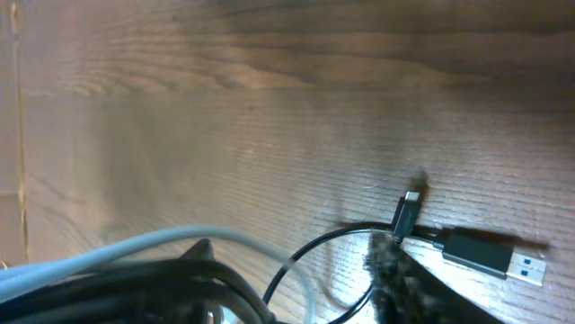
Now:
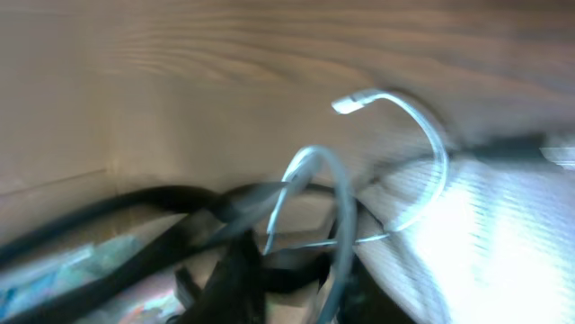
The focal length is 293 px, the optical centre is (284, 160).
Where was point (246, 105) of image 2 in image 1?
[145, 113]
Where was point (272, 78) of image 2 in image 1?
[164, 89]
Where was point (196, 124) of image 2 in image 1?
[106, 135]
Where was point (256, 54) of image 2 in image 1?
[154, 70]
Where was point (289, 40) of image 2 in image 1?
[176, 59]
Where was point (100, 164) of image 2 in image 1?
[12, 188]
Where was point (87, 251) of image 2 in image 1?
out of view
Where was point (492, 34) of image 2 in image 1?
[281, 50]
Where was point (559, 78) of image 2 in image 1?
[311, 76]
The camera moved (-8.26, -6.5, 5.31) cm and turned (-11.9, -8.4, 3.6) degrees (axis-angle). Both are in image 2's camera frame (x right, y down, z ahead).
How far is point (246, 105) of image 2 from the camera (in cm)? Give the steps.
In image 1: (145, 113)
Lens distortion: small
Without the rotation = (145, 113) rotated by (11.9, 8.4, -3.6) degrees = (184, 60)
Disparity in x = 184 - 246 = -62 px
Pixels from centre = 184 - 284 = -100 px
Depth = (focal length · move right - pixels from centre · move ahead) / disparity = (293 · (-8.26) - (-100) · 5.31) / (-62) = (-2420.18 - (-531)) / (-62) = -1889.18 / (-62) = 30.5 cm
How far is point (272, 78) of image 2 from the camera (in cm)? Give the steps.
In image 1: (164, 89)
Lens distortion: small
Without the rotation = (164, 89) rotated by (11.9, 8.4, -3.6) degrees = (199, 32)
Disparity in x = 199 - 272 = -73 px
Pixels from centre = 199 - 284 = -85 px
Depth = (focal length · move right - pixels from centre · move ahead) / disparity = (293 · (-8.26) - (-85) · 5.31) / (-73) = (-2420.18 - (-451.35)) / (-73) = -1968.83 / (-73) = 27.0 cm
